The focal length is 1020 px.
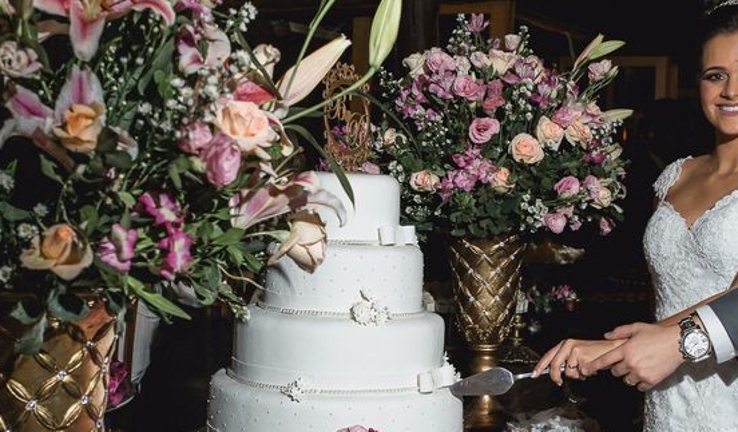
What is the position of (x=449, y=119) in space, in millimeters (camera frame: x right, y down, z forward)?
(228, -271, 2878)

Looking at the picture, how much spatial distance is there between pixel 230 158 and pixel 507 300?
1703 mm

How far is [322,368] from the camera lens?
2095 millimetres

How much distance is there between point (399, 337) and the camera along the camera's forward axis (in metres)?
2.13

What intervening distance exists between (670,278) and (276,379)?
959mm

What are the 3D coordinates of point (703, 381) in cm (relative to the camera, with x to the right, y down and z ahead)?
(75, 37, 228)

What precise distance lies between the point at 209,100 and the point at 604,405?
2.42m

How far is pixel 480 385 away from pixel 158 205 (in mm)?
921

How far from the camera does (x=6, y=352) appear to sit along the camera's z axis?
1.43 metres

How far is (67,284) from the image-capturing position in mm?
1329

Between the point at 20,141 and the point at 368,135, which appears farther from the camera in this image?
the point at 368,135

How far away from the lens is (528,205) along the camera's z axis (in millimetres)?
2764

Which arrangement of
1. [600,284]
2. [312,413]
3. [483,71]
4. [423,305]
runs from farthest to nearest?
[600,284]
[483,71]
[423,305]
[312,413]

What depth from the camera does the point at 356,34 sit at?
6.95 m

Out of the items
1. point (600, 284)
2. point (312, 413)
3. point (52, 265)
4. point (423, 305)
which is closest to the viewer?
point (52, 265)

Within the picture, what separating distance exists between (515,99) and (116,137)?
174 cm

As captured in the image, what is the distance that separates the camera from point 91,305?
1.44 meters

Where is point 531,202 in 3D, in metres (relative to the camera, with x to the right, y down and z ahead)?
(0.44, -0.04, 2.77)

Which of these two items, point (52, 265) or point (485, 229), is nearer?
point (52, 265)

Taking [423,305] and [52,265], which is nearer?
[52,265]

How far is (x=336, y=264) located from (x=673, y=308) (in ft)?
2.74

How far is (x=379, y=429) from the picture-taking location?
2.06 metres

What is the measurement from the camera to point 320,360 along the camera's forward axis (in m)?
2.10
